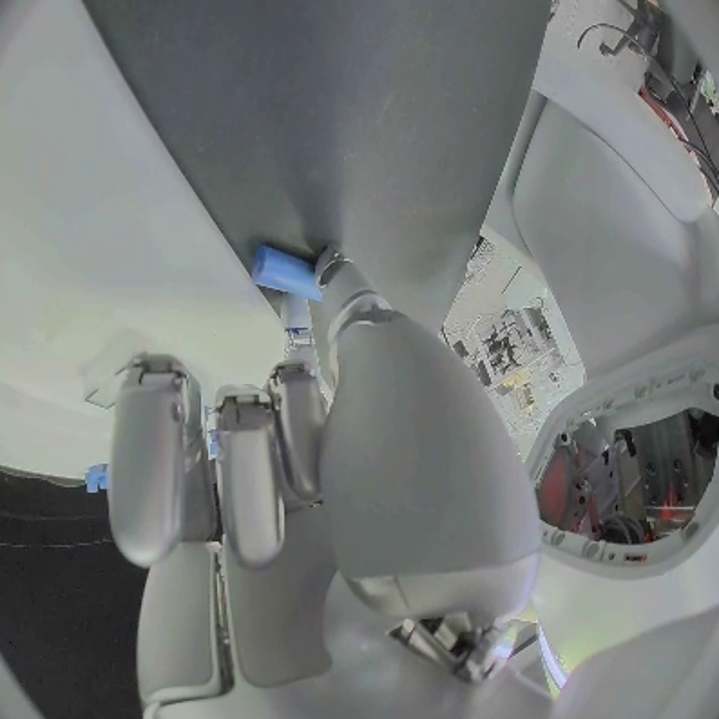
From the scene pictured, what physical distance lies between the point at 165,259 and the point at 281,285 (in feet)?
0.170

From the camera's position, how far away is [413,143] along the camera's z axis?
85 millimetres

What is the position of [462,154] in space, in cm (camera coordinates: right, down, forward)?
(5.1, -7.9, 9.7)

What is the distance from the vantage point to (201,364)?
0.448ft

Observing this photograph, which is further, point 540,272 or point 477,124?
point 540,272

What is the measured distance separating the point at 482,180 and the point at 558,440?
0.177m

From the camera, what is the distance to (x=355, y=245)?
12.0cm

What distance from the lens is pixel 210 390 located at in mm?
164

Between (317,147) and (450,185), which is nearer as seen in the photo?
(317,147)

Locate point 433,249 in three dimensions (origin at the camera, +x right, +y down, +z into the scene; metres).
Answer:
(0.049, -0.058, 0.150)

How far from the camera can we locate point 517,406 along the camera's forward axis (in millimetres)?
2630

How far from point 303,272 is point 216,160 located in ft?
0.192

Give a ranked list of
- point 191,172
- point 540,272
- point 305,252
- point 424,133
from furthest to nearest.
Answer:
point 540,272
point 305,252
point 424,133
point 191,172

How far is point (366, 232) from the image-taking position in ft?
0.383

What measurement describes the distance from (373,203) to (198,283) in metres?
0.084

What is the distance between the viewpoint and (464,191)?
0.382 feet

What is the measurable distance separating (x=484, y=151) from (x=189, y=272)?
0.483 feet

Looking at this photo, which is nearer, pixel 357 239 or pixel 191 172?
pixel 191 172

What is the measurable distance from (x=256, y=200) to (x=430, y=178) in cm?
8.0

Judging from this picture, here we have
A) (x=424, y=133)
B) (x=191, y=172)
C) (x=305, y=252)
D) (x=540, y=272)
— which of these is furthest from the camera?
(x=540, y=272)

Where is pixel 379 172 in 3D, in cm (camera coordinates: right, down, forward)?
(0.9, -6.3, 9.1)

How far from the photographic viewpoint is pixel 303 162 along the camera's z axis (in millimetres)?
75

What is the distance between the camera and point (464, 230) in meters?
0.145
